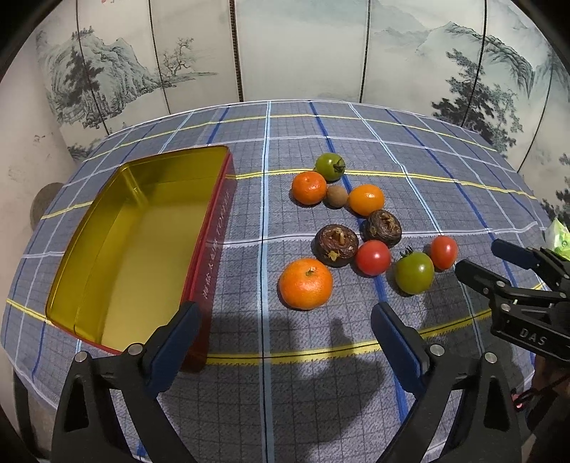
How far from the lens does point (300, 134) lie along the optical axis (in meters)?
0.351

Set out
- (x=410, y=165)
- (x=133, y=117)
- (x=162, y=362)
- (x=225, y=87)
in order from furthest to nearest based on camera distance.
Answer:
(x=133, y=117), (x=225, y=87), (x=410, y=165), (x=162, y=362)

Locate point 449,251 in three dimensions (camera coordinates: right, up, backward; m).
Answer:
(0.159, -0.010, -0.168)

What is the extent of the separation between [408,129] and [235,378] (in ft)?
1.786

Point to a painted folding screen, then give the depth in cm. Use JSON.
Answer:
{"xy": [285, 53], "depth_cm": 59.7}

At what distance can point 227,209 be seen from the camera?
224 millimetres

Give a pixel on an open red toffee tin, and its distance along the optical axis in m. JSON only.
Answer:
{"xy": [143, 232], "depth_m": 0.223}

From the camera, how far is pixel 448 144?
1.223ft

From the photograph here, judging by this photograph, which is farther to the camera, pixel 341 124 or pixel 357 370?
pixel 341 124

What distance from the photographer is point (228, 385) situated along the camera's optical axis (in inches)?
5.22

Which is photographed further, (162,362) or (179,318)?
(179,318)

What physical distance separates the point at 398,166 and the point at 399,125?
0.684 ft

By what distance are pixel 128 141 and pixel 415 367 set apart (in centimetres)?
64.2

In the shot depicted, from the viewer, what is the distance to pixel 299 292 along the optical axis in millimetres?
152

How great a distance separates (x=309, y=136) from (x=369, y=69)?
25.37 inches

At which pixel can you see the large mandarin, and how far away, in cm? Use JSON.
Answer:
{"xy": [305, 284], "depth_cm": 15.2}

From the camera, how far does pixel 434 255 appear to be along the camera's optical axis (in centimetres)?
17.9

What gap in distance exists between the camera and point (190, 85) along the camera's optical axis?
2.469 feet

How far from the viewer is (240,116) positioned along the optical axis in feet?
1.374

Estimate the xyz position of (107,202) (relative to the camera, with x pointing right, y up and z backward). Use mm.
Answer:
(-233, 51, -213)
